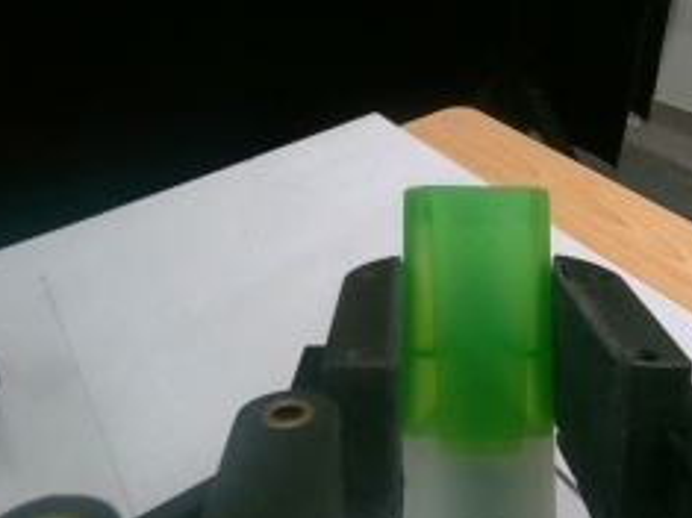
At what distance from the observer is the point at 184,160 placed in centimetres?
96.6

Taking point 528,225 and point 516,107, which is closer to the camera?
point 528,225

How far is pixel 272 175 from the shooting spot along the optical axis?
50.8 centimetres

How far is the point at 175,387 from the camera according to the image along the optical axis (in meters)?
0.351

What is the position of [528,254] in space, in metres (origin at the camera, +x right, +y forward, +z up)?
(0.024, 0.082, 0.001)

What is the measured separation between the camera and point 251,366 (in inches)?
13.97

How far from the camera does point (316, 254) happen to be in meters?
0.425

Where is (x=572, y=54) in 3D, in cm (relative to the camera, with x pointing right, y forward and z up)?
(47.0, 128.8, 42.4)

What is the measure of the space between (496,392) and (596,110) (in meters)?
1.400

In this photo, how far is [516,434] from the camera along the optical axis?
77 mm

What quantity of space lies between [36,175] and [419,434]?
0.883m

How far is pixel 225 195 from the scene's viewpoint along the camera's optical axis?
493mm

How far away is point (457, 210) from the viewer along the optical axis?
83 mm

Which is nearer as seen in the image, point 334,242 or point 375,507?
point 375,507

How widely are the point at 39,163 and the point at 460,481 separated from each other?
2.912 ft

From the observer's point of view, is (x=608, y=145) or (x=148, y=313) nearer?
(x=148, y=313)

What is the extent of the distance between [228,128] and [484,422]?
3.128 feet
